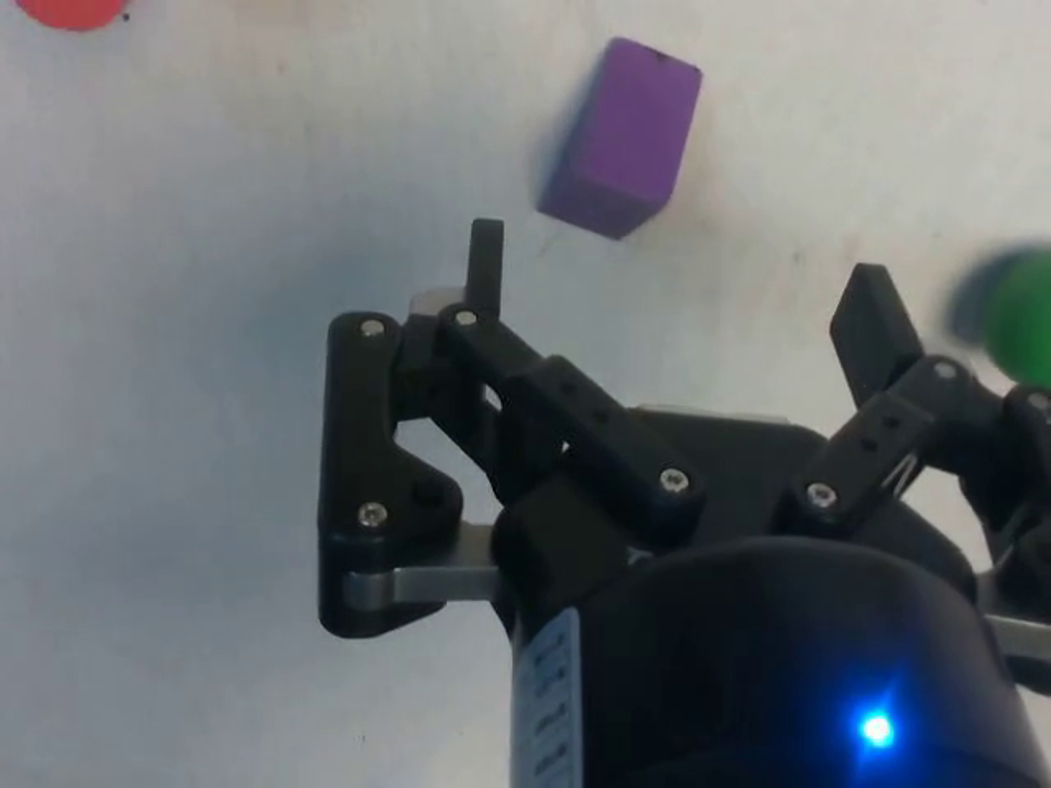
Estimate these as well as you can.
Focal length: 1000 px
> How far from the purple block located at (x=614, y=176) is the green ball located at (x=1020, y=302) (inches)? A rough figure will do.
5 in
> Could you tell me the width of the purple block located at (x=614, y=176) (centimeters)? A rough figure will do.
3 cm
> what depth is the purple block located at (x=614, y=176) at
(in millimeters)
279 mm
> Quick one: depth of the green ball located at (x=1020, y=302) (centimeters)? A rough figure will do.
31 cm
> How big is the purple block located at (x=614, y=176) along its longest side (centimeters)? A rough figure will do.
6 cm
